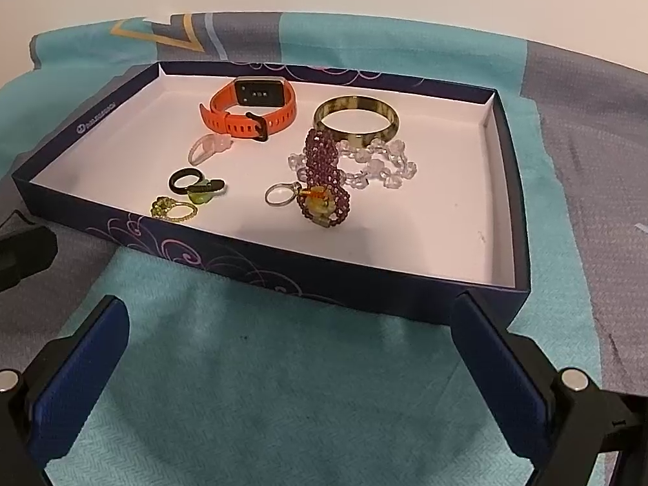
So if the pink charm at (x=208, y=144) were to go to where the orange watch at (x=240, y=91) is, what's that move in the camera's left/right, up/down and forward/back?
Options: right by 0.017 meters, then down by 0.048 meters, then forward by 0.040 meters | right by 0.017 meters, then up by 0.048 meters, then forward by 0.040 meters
right by 0.017 meters, then up by 0.048 meters, then forward by 0.040 meters

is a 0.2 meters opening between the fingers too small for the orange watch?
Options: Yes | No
No

